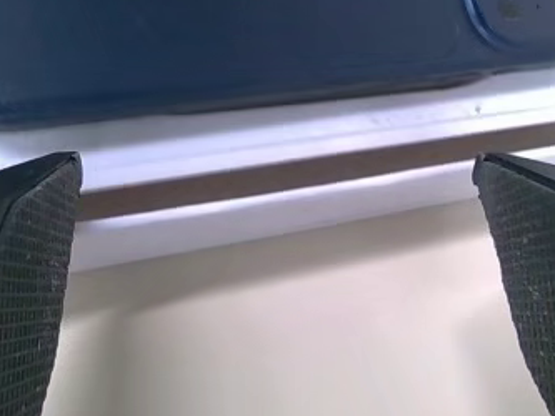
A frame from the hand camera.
### Where along the depth axis is the shallow white cardboard box @ column 247, row 170, counting from the camera (millimeters)?
128

### Is the point at column 525, row 84 more in the foreground than the point at column 69, row 95?
no

### depth of the point at column 220, row 375
(in millimeters)
128

### Can you estimate how far the shallow white cardboard box @ column 247, row 170 is from the point at column 69, row 95 (millimeters)?
39

### How far off is the point at column 317, row 202 from whoever took this picture (millimeters)?
127

### Which has the lower depth value, the point at column 152, row 415 or the point at column 552, row 287?
point at column 552, row 287

### Guess how far the point at column 317, row 207 is from the lens. (in millimeters)
131

### How far are the point at column 552, row 287 and the point at column 152, row 415 from each other (millimeters)?
72

